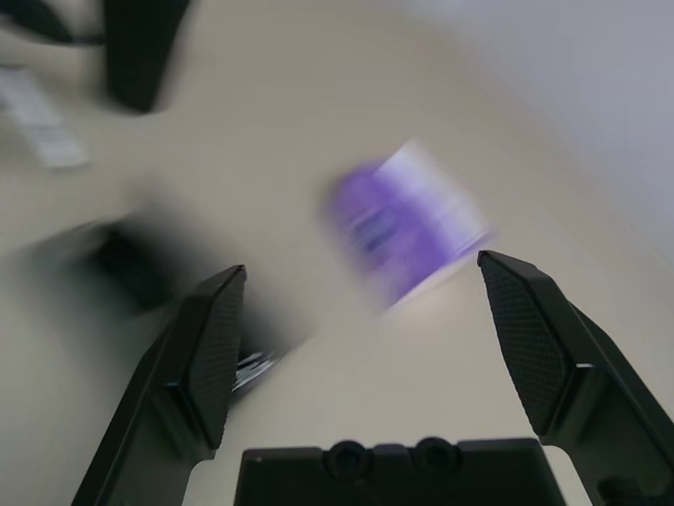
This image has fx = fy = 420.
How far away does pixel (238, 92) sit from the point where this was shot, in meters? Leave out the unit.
0.46

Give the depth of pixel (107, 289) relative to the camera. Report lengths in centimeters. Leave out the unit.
27

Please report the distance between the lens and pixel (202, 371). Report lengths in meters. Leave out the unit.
0.09

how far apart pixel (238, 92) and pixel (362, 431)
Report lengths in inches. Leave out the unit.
15

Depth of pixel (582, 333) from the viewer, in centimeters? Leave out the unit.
8

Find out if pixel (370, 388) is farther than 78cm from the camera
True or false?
False

